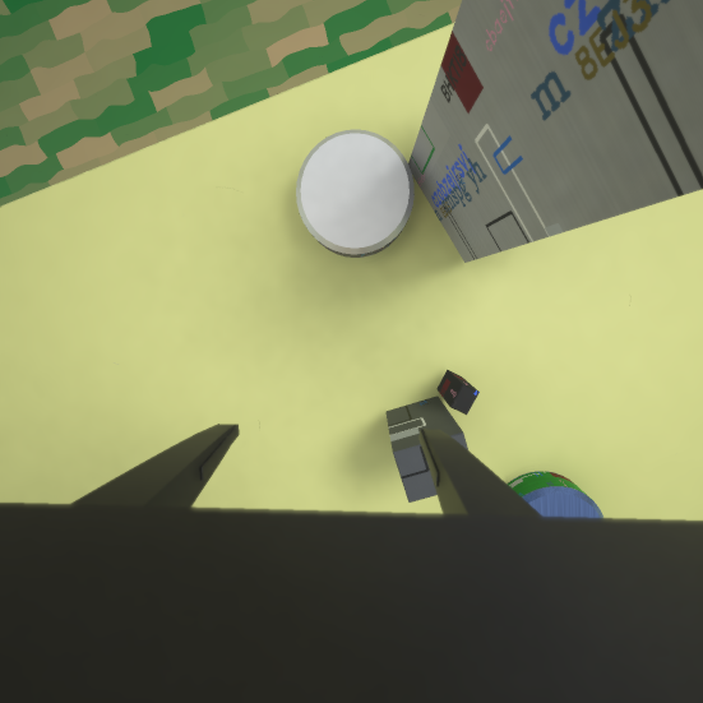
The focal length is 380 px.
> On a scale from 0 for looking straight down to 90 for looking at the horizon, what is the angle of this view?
9°
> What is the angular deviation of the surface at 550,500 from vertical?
88°
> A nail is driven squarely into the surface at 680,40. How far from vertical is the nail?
90°
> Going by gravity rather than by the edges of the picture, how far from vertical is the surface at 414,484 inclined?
90°
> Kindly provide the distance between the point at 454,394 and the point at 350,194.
162 mm
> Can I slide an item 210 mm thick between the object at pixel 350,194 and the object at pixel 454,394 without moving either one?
nope
